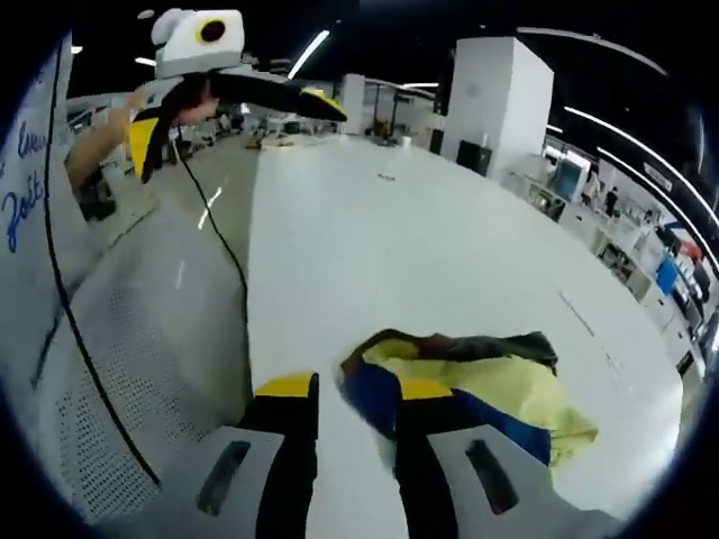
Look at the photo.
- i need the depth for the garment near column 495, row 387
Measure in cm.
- 15.5 centimeters.
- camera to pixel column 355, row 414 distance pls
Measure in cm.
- 18.9 centimeters.
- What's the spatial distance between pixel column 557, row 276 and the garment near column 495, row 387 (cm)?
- 45.5 centimeters.
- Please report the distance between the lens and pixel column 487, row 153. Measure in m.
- 2.152 meters.
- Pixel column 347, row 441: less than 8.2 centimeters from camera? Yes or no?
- No.
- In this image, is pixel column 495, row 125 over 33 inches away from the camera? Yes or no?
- Yes.
